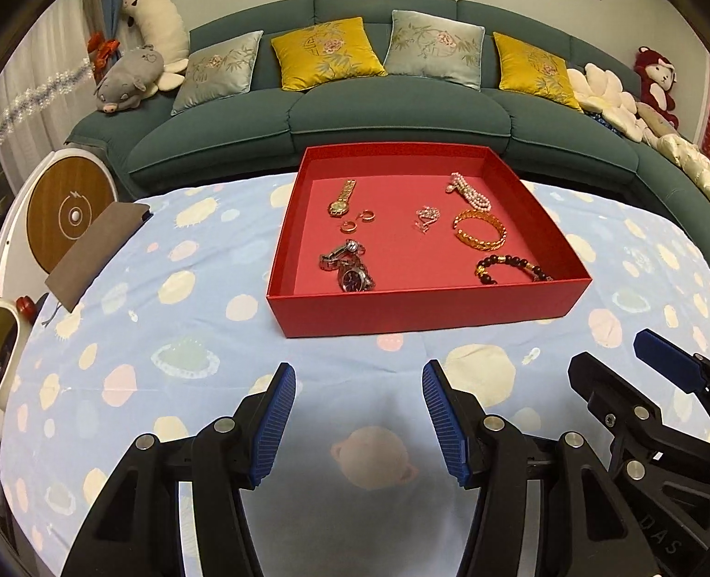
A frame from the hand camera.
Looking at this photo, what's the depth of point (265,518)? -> 125 millimeters from the camera.
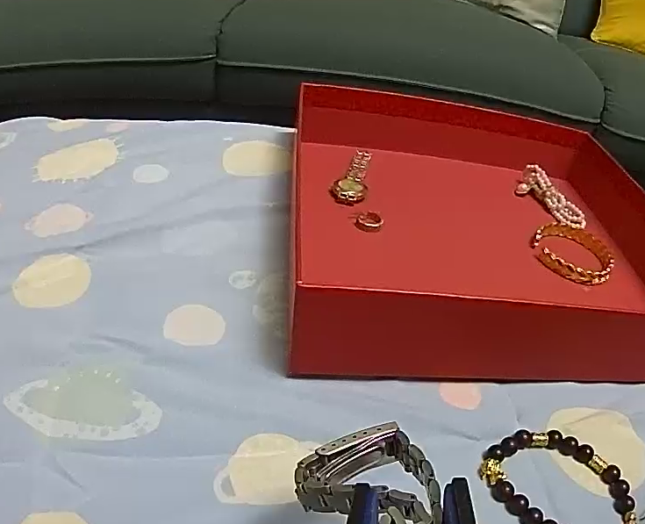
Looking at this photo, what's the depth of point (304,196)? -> 349 millimeters from the camera.
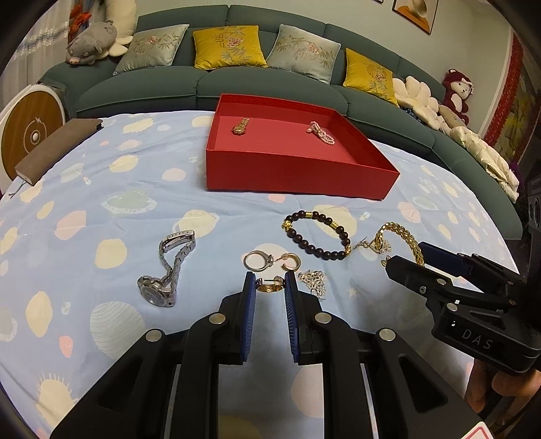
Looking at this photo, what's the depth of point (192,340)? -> 61 millimeters from the camera.
